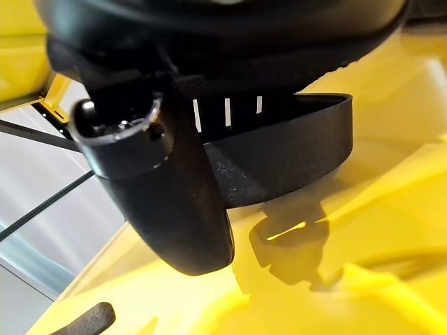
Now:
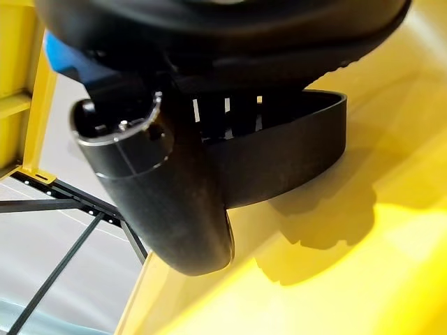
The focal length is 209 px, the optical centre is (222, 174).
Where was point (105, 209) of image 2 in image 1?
hidden
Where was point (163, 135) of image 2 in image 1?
on the gripper
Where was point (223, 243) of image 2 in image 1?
on the gripper
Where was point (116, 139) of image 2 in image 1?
on the gripper
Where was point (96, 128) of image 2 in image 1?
on the gripper
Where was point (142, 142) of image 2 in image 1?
on the gripper
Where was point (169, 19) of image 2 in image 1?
on the gripper
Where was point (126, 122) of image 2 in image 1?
on the gripper
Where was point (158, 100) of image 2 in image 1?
on the gripper
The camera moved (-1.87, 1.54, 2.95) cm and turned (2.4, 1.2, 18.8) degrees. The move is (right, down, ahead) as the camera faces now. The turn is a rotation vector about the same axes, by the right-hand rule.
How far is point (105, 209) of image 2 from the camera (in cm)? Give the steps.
Match in image 1: hidden, so can't triangulate
Depth by eye ~ 72.2 cm
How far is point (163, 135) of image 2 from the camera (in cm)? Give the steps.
Match in image 1: it moves with the camera, so can't triangulate
Depth by eye ~ 5.3 cm
